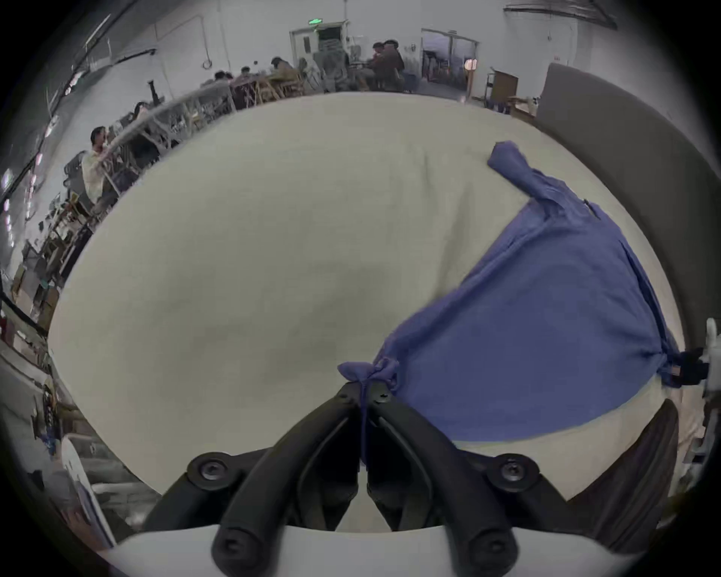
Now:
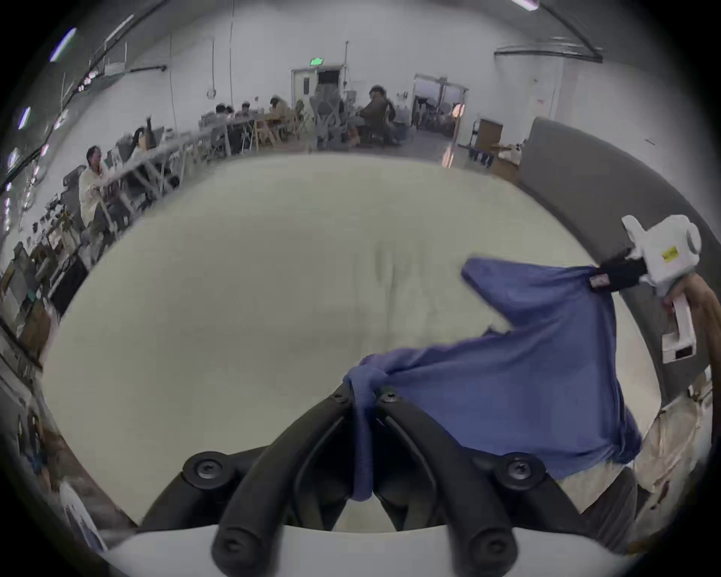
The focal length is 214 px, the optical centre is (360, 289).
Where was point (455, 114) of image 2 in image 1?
[468, 67]
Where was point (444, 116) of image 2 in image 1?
[456, 69]
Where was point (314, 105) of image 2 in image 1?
[318, 61]
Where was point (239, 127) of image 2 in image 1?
[241, 90]
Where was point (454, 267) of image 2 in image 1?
[482, 160]
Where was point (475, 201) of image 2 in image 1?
[494, 126]
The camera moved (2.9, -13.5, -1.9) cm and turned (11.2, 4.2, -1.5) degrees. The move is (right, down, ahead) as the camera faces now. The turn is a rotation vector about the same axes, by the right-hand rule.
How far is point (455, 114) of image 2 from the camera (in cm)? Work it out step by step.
Same point in image 1: (468, 67)
Lens distortion: too large to triangulate
Estimated depth ≈ 480.5 cm
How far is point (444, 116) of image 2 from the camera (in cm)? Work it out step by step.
Same point in image 1: (456, 69)
Lens distortion: too large to triangulate
Estimated depth ≈ 493.1 cm
